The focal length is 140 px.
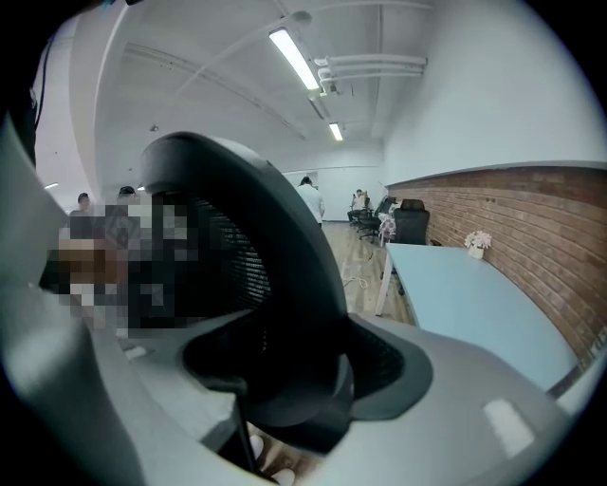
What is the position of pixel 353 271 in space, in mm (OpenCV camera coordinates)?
(845, 455, 2315)

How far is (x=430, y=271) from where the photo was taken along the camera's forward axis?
26.73 inches

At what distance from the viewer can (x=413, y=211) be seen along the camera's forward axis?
70.06 inches

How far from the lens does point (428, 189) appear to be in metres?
1.677

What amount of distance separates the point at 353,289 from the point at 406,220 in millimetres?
1289

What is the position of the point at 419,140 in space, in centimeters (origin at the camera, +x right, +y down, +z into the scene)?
(177.5, -158.8, 152.7)

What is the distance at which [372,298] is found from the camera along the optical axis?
65.22 inches

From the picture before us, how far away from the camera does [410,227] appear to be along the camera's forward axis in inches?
71.74

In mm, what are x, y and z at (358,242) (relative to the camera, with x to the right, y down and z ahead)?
(1436, -40, 3539)

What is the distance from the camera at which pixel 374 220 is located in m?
3.522

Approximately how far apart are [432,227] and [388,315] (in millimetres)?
1372

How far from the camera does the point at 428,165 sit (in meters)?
1.431

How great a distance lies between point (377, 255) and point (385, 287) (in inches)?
66.75

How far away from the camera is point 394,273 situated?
2053mm

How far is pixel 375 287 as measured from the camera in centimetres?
185.2
